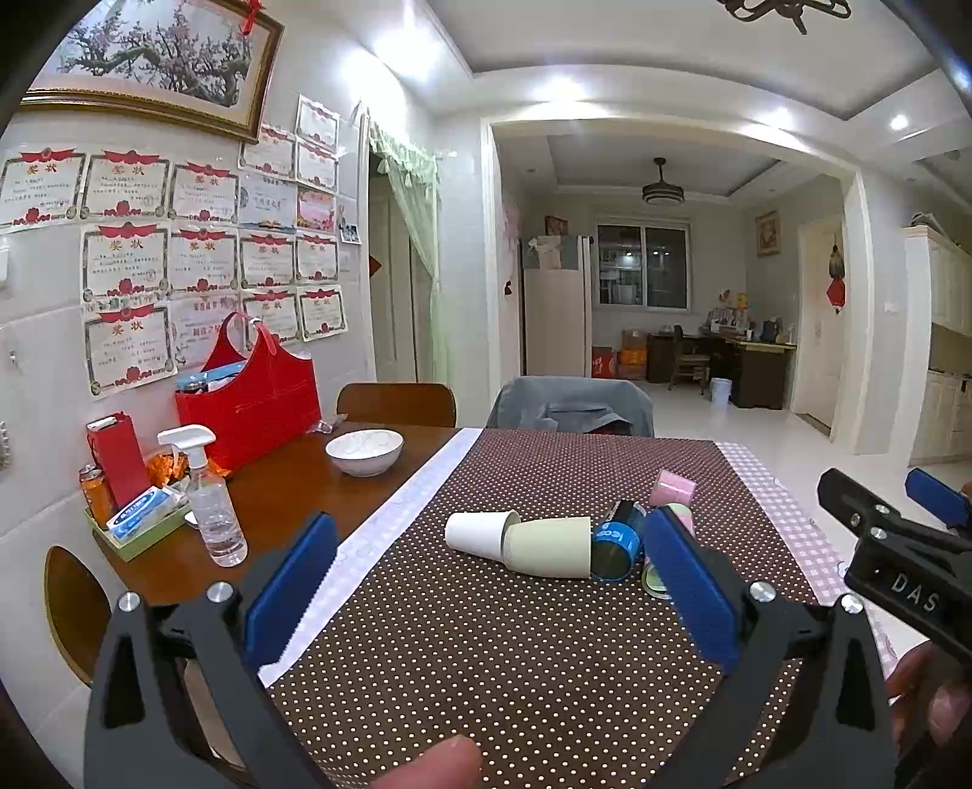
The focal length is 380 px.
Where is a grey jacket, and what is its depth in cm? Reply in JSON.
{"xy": [571, 407], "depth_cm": 114.7}
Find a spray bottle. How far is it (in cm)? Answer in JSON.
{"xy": [210, 504], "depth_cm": 41.5}
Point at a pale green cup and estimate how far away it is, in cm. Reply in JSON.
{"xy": [550, 547], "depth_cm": 41.3}
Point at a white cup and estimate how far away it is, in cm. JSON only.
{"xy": [477, 531], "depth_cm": 46.2}
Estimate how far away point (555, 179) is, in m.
3.810
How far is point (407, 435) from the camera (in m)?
0.961
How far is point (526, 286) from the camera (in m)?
3.916
